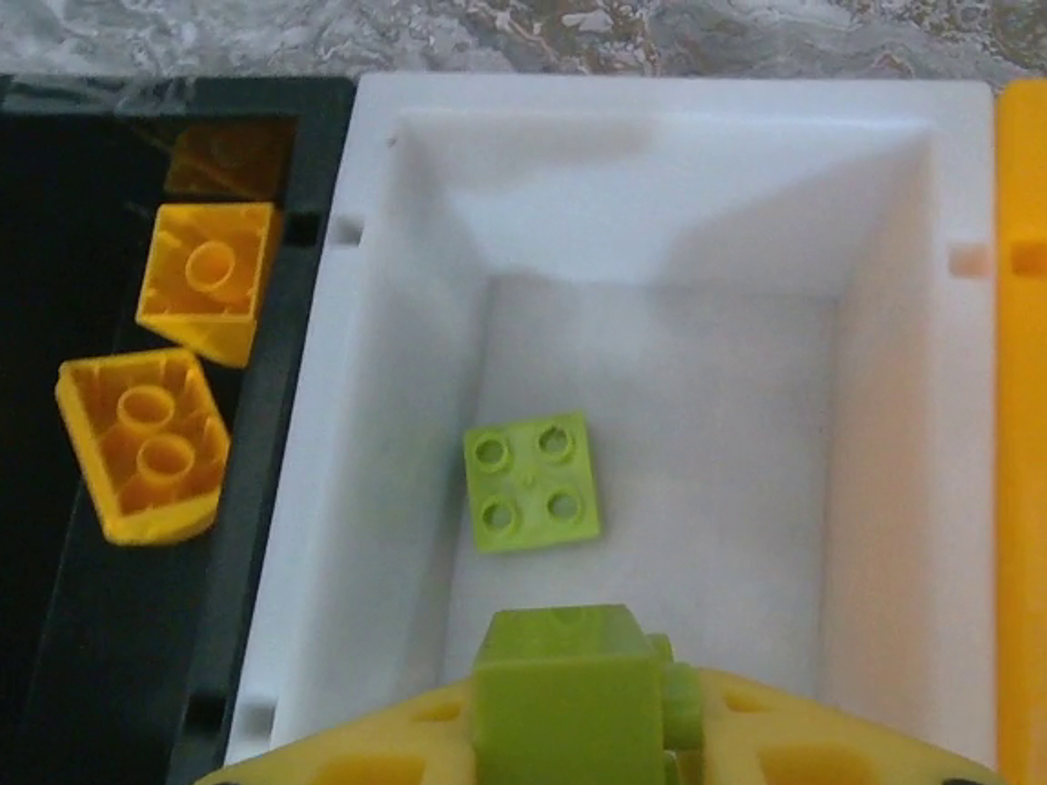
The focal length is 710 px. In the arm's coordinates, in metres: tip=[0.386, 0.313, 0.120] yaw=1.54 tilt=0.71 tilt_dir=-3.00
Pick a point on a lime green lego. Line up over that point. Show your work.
Lime green lego: pixel (565, 764)
Where the gripper would land: (593, 707)
Error right in the image: about 0.000 m
Error up in the image: about -0.003 m
Image right, in the arm's axes = (cos(yaw), sin(yaw)) = (cos(1.54), sin(1.54)) = (0.031, 1.000)
Image up, in the arm's axes = (-sin(yaw), cos(yaw)) = (-1.000, 0.031)
Move = error right * image right + error up * image up = 0.000 * (0.031, 1.000) + (-0.003) * (-1.000, 0.031) = (0.003, 0.000) m
Target = tip + move = (0.386, 0.313) + (0.003, 0.000) = (0.389, 0.313) m
Length of the move = sqrt(0.003^2 + 0.000^2) = 0.003 m
Lined up before the move (within 0.02 m)? 0.003 < 0.02, so yes
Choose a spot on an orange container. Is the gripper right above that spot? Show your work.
Orange container: pixel (1035, 456)
Where the gripper would land: (593, 707)
Error right in the image: about 0.067 m
Error up in the image: about 0.034 m
Image right, in the arm's axes = (cos(yaw), sin(yaw)) = (cos(1.54), sin(1.54)) = (0.031, 1.000)
Image up, in the arm's axes = (-sin(yaw), cos(yaw)) = (-1.000, 0.031)
Move = error right * image right + error up * image up = 0.067 * (0.031, 1.000) + 0.034 * (-1.000, 0.031) = (-0.032, 0.068) m
Target = tip + move = (0.386, 0.313) + (-0.032, 0.068) = (0.354, 0.381) m
Length of the move = sqrt((-0.032)^2 + 0.068^2) = 0.075 m
Lined up (within 0.02 m)? 0.075 >= 0.02, so no
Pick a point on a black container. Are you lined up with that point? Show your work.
Black container: pixel (71, 601)
Where the gripper would land: (593, 707)
Error right in the image: about -0.169 m
Error up in the image: about 0.019 m
Image right, in the arm's axes = (cos(yaw), sin(yaw)) = (cos(1.54), sin(1.54)) = (0.031, 1.000)
Image up, in the arm's axes = (-sin(yaw), cos(yaw)) = (-1.000, 0.031)
Move = error right * image right + error up * image up = -0.169 * (0.031, 1.000) + 0.019 * (-1.000, 0.031) = (-0.024, -0.168) m
Target = tip + move = (0.386, 0.313) + (-0.024, -0.168) = (0.362, 0.145) m
Length of the move = sqrt((-0.024)^2 + (-0.168)^2) = 0.170 m
Lined up (within 0.02 m)? 0.170 >= 0.02, so no
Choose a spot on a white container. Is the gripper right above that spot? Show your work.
White container: pixel (419, 163)
Where the gripper would land: (593, 707)
Error right in the image: about -0.037 m
Error up in the image: about 0.103 m
Image right, in the arm's axes = (cos(yaw), sin(yaw)) = (cos(1.54), sin(1.54)) = (0.031, 1.000)
Image up, in the arm's axes = (-sin(yaw), cos(yaw)) = (-1.000, 0.031)
Move = error right * image right + error up * image up = -0.037 * (0.031, 1.000) + 0.103 * (-1.000, 0.031) = (-0.104, -0.034) m
Target = tip + move = (0.386, 0.313) + (-0.104, -0.034) = (0.282, 0.279) m
Length of the move = sqrt((-0.104)^2 + (-0.034)^2) = 0.109 m
Lined up (within 0.02 m)? 0.109 >= 0.02, so no
